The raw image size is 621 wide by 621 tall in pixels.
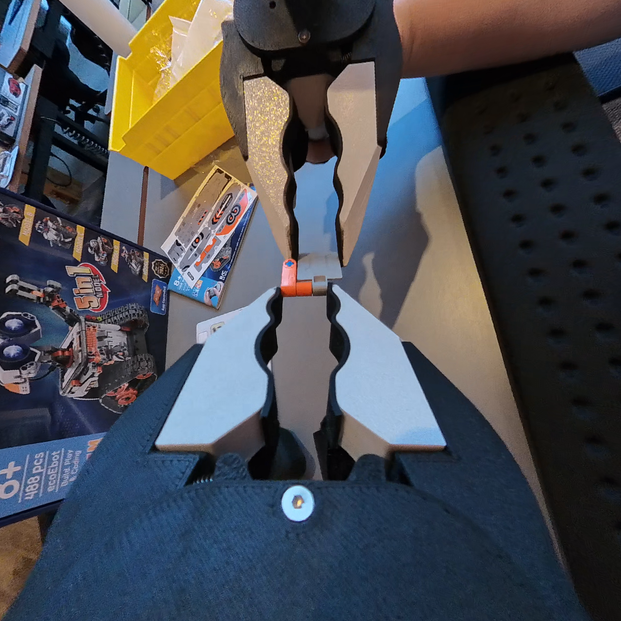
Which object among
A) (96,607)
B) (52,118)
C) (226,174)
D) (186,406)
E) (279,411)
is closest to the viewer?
(96,607)

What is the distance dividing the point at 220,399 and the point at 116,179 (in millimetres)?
770

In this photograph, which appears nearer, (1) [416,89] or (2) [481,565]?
(2) [481,565]

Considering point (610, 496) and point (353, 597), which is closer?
point (353, 597)

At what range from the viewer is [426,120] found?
284 millimetres

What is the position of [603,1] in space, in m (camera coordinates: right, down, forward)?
(0.195, -0.206, 0.189)

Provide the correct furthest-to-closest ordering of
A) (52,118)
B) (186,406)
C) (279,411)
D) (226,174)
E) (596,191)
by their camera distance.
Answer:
(52,118) → (226,174) → (279,411) → (596,191) → (186,406)

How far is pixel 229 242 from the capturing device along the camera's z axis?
388 millimetres

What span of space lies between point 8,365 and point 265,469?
0.266 m

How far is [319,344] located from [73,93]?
3398 mm

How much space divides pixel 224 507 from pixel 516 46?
33.7 centimetres

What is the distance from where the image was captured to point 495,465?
2.35 inches

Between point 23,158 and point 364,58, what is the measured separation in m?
2.039

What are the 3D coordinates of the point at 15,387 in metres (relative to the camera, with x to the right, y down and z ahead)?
(-0.287, 0.075, 0.258)

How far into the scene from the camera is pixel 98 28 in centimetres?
60.3

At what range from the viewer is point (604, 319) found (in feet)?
0.572

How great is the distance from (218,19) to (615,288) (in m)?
0.530

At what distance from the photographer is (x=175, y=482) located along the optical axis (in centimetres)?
5.6

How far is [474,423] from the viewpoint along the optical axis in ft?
0.224

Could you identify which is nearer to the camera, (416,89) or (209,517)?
(209,517)

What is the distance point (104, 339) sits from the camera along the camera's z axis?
33.6 cm

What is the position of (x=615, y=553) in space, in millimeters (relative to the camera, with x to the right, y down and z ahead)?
(168, 134, 152)

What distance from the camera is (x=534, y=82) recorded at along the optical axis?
0.224m
